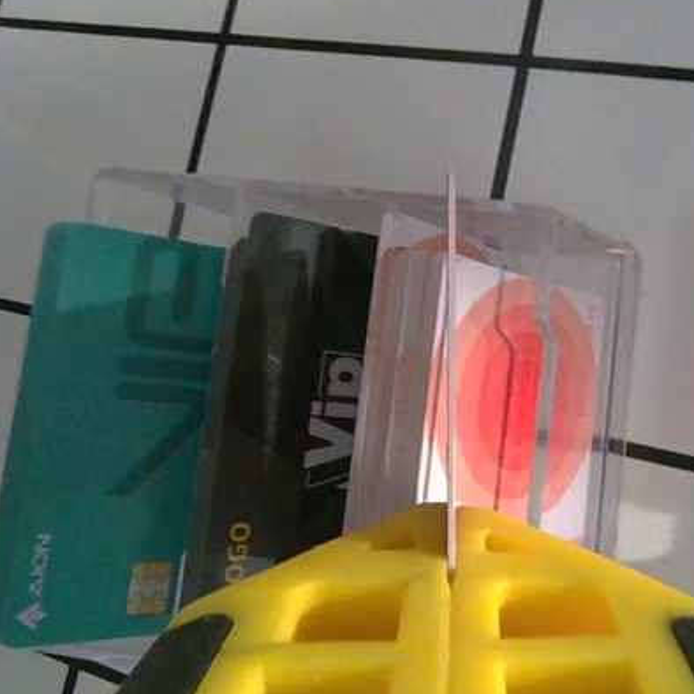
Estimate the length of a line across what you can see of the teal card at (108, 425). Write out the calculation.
Physical size ≈ 8.4 cm
Opposite edges: (71, 641), (142, 235)
Apparent size = sqrt((142 - 71)^2 + (641 - 235)^2) = 412 px
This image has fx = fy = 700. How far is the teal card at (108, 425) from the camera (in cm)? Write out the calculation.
Distance = focal length * physical size / apparent size = 700 * 8.4 / 412 = 14.3 cm
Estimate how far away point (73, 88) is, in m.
0.240
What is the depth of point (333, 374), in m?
0.153
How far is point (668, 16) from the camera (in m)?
0.188
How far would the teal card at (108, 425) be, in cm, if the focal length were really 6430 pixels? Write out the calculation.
Distance = focal length * physical size / apparent size = 6430 * 8.4 / 412 = 131.1 cm
